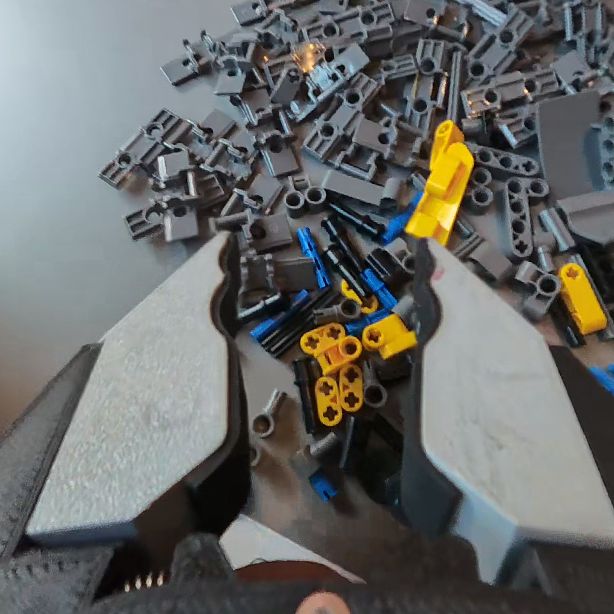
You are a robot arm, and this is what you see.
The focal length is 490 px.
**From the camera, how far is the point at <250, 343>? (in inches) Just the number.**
6.6

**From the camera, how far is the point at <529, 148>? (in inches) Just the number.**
7.2

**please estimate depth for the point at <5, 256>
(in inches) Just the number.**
7.3

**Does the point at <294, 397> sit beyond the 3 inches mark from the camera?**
yep

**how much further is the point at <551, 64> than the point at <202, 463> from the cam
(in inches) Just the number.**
4.4

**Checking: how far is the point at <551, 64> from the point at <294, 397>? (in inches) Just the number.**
6.4

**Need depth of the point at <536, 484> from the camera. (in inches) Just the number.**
2.6

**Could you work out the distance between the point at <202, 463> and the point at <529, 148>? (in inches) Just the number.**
6.8

